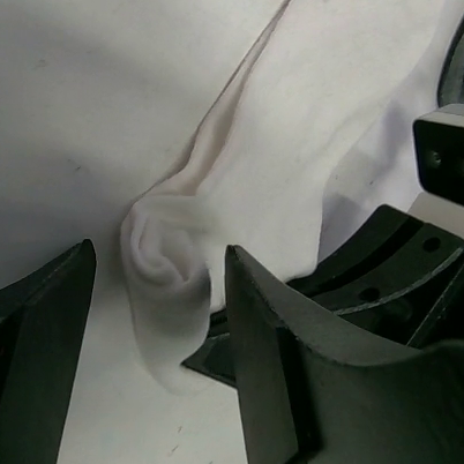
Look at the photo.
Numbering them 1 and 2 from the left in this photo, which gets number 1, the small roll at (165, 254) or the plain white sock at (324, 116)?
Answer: the small roll
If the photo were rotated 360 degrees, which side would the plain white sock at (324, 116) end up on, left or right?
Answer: right
